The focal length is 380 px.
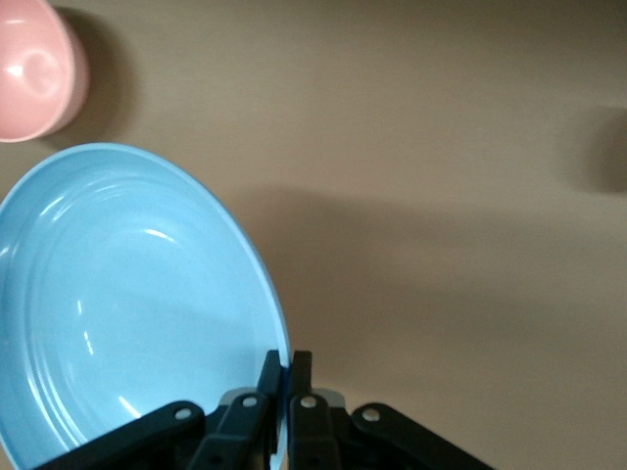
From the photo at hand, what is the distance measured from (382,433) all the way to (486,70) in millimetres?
355

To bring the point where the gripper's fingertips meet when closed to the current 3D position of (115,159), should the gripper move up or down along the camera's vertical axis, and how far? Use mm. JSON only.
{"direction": "up", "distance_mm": 95}

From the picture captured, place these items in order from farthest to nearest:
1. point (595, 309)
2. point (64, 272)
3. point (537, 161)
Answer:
point (595, 309)
point (537, 161)
point (64, 272)

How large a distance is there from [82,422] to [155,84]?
0.994ft

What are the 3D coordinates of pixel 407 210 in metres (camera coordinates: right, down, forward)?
(0.092, -0.027, 0.384)

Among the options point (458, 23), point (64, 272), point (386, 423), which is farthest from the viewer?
point (458, 23)

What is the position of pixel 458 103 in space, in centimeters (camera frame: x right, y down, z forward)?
(13.6, -12.7, 35.9)

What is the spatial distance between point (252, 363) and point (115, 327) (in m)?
0.079

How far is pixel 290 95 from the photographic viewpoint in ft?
1.199

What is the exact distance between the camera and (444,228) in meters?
0.386

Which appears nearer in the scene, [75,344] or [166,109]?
[75,344]

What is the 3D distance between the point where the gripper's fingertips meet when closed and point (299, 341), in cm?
26.5

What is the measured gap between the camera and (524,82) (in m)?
0.352

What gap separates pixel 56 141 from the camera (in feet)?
1.275

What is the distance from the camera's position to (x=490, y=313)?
1.326 ft

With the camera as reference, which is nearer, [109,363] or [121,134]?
[109,363]

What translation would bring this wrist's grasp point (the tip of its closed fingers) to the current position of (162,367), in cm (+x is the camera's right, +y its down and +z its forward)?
(-6.7, 0.6, 2.6)

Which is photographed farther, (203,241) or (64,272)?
(64,272)

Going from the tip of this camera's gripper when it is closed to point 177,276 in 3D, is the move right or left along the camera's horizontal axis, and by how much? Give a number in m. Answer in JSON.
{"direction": "left", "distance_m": 0.055}

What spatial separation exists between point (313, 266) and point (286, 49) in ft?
0.706

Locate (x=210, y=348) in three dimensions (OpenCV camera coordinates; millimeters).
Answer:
(-50, 53, 180)

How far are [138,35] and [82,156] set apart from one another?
256 mm

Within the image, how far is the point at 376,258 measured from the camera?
1.299 ft

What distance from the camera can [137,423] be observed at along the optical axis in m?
0.106

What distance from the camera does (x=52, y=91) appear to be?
1.195 feet

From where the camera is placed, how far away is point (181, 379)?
187 millimetres

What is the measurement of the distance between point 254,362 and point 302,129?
0.258 metres
